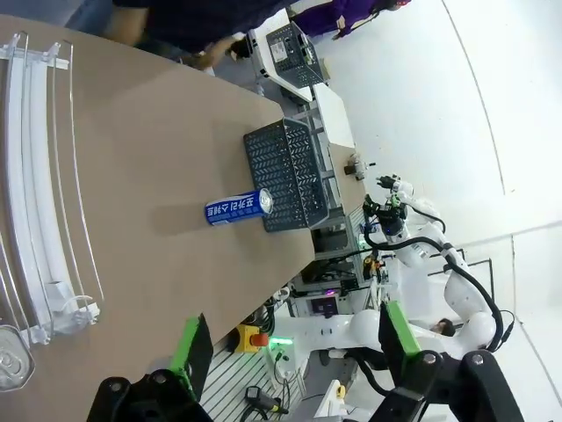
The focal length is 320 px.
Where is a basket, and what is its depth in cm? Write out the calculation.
Position in the image: (279, 149)
Edges: (273, 123), (299, 228)
Apparent size = √((299 - 273)² + (228 - 123)²) = 108 px
Actual size ≈ 28.6 cm
Depth = focal length · actual size / apparent size = 320 · 28.6 / 108 = 84.7 cm
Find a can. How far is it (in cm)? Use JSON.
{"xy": [252, 204], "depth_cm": 60.2}
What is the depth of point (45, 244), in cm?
31.3
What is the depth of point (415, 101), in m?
3.60
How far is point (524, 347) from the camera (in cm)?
276.4
